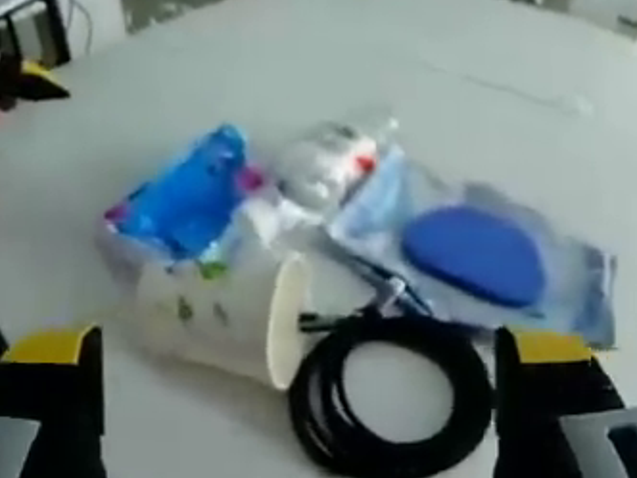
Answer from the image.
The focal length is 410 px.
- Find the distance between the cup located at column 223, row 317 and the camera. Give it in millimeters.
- 185 millimeters
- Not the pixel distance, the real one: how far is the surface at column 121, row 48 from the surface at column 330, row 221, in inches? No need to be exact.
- 21 inches
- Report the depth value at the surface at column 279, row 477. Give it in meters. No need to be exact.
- 0.18 meters
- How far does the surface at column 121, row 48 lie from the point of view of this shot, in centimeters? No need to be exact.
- 57 centimeters
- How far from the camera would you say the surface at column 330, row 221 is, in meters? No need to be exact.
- 0.29 meters
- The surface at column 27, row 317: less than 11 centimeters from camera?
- no
